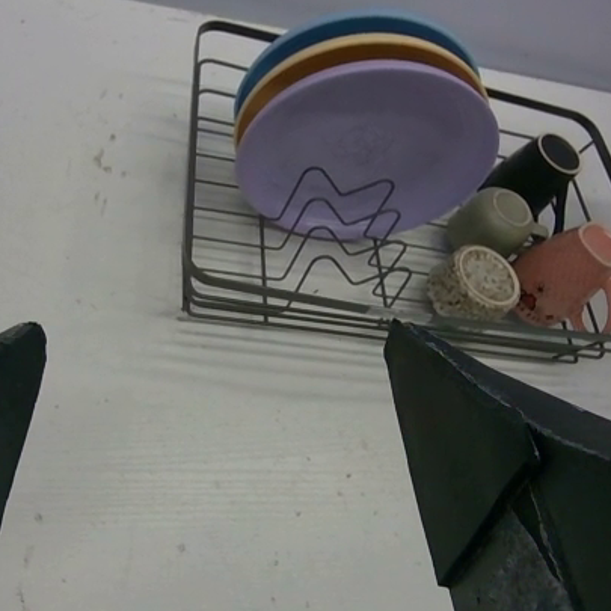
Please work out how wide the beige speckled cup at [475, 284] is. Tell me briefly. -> Something like 7.5 centimeters.
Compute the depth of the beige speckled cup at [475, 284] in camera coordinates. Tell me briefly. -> It's roughly 48.9 centimeters from the lens.
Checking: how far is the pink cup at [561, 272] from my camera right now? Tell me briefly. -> 49.4 centimeters from the camera.
